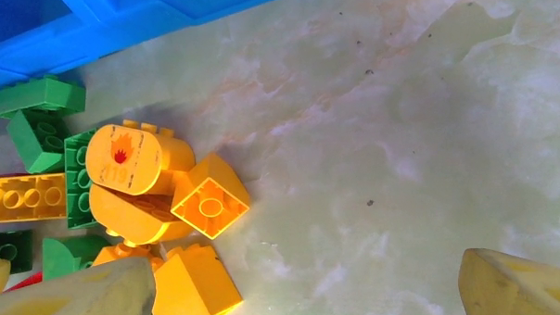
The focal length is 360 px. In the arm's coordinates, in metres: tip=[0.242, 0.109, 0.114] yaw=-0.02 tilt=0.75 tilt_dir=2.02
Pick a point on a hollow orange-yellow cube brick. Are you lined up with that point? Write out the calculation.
Hollow orange-yellow cube brick: pixel (210, 197)
Where the gripper would land if lowered straight down: (383, 239)
Error right in the picture: about -0.089 m
Error up in the picture: about 0.023 m
Picture right, in the arm's axes = (cos(yaw), sin(yaw)) = (cos(-0.02), sin(-0.02)) = (1.000, -0.020)
Picture up, in the arm's axes = (-sin(yaw), cos(yaw)) = (0.020, 1.000)
Move = error right * picture right + error up * picture up = -0.089 * (1.000, -0.020) + 0.023 * (0.020, 1.000) = (-0.089, 0.025) m
Target = tip + move = (0.242, 0.109) + (-0.089, 0.025) = (0.153, 0.134) m
Length of the move = sqrt((-0.089)^2 + 0.025^2) = 0.092 m
Lined up (within 0.02 m)? 0.092 >= 0.02, so no
